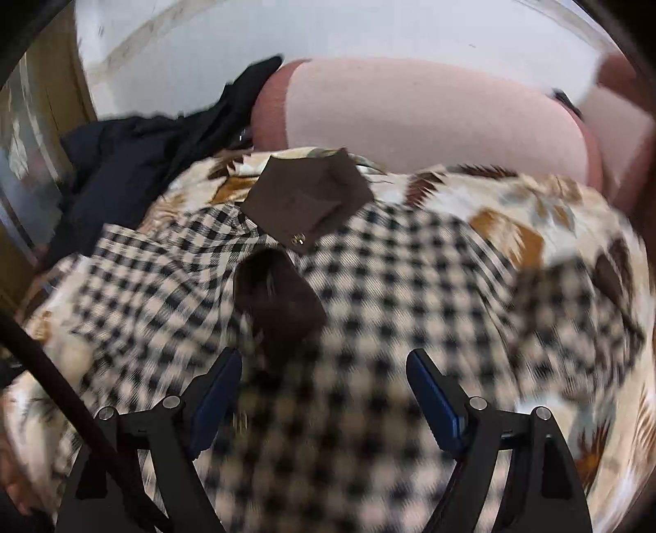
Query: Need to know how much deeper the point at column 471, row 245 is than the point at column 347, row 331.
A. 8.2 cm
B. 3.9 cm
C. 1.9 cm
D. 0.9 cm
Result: B
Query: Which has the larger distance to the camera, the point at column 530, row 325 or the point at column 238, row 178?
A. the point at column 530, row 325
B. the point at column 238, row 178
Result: B
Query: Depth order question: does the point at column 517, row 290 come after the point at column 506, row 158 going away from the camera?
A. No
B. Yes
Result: A
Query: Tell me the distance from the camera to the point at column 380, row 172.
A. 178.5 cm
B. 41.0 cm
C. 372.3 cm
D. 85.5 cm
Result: B
